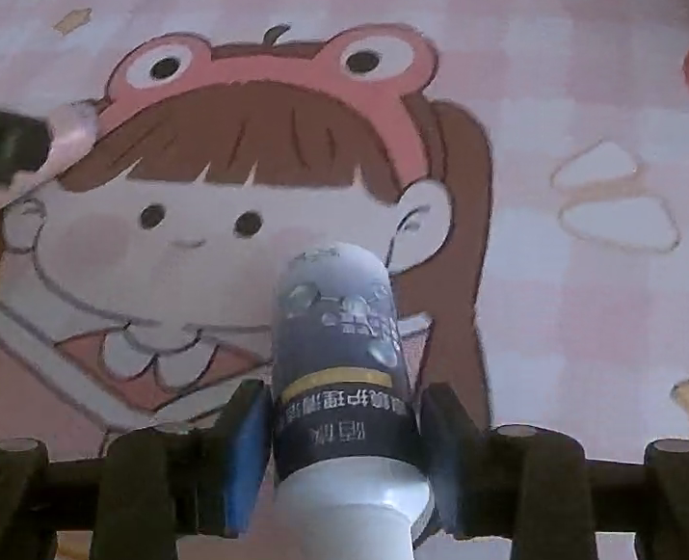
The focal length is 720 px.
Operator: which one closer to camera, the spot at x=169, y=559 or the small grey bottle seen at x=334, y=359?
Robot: the spot at x=169, y=559
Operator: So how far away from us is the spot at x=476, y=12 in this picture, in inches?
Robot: 11.3 inches
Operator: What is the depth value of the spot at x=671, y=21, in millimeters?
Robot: 269 millimeters
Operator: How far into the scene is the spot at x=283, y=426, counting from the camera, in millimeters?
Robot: 132 millimeters
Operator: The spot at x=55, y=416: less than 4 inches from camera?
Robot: no
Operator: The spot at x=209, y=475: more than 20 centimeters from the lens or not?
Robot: no
